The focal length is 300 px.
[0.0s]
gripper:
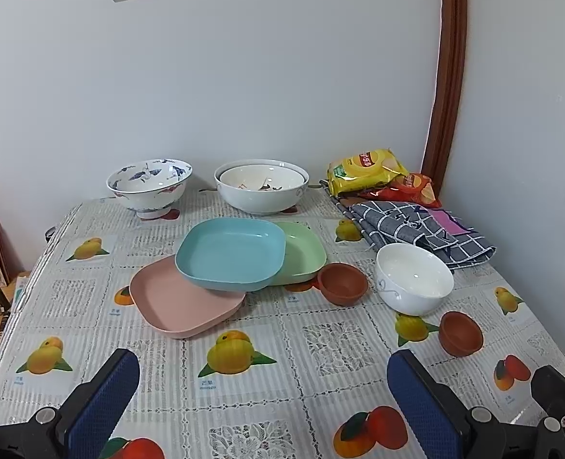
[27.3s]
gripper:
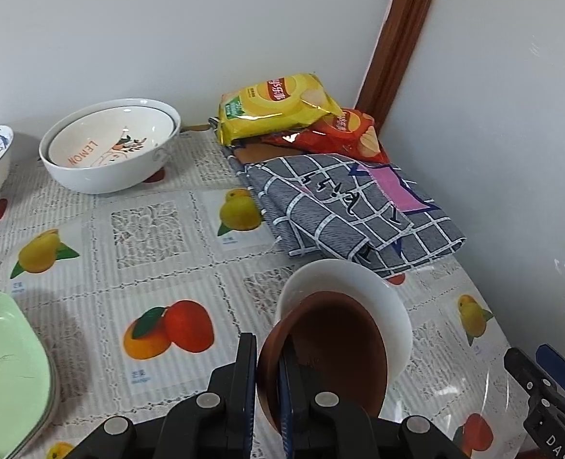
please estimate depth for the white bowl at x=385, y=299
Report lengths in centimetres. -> 26
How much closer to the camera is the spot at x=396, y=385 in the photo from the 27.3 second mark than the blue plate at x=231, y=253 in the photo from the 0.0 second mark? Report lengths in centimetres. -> 17
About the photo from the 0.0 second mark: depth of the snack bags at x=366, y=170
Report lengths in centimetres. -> 65
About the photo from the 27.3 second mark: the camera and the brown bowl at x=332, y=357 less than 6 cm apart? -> nope
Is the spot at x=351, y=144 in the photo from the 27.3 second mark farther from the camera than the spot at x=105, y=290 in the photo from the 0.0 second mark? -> yep
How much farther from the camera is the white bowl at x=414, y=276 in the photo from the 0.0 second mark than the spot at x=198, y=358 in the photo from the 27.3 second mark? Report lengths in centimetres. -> 19
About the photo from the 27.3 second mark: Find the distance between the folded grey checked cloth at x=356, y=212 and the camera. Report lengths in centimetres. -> 37
